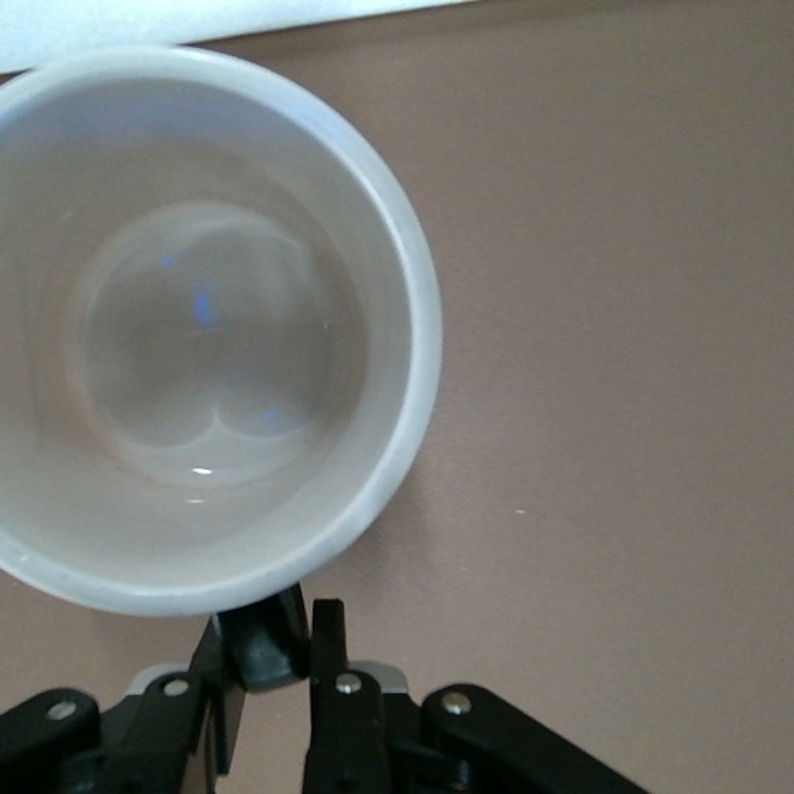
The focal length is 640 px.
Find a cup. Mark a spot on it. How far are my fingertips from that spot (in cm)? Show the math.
Where the fingertips would meet: at (279, 632), depth ≈ 16.4 cm
Cup: at (154, 330), depth ≈ 18.0 cm
Ahead = object depth − fingertip depth = 18.0 − 16.4 = 1.6 cm
Right of the fingertips ≈ -3.6 cm
Down from the fingertips ≈ -7.9 cm
Distance = √(ahead² + right² + down²) = √(1.6² + (-3.6)² + (-7.9)²) = 8.8 cm
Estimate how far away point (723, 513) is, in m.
0.21
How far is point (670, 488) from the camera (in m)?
0.20
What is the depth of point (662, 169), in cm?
19.6
